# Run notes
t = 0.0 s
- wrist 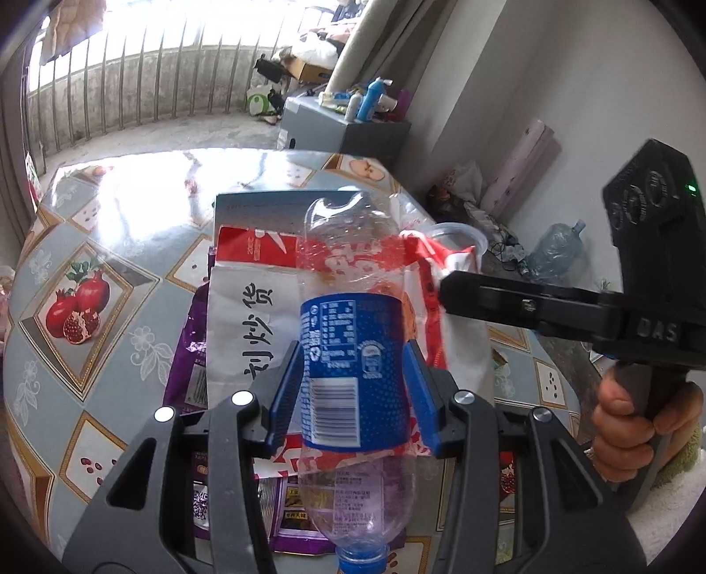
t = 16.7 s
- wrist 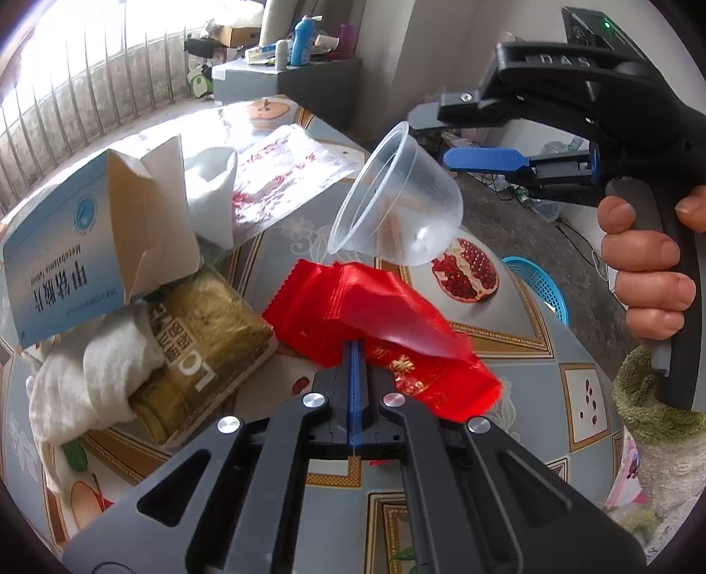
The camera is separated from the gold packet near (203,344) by 9.4 cm.
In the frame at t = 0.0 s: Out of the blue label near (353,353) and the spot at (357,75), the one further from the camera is the spot at (357,75).
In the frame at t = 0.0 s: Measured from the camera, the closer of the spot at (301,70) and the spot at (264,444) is the spot at (264,444).
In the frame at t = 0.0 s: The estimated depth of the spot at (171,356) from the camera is 18.7 cm.
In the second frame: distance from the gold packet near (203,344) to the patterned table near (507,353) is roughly 16.7 cm
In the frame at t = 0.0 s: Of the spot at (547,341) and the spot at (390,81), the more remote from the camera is the spot at (547,341).
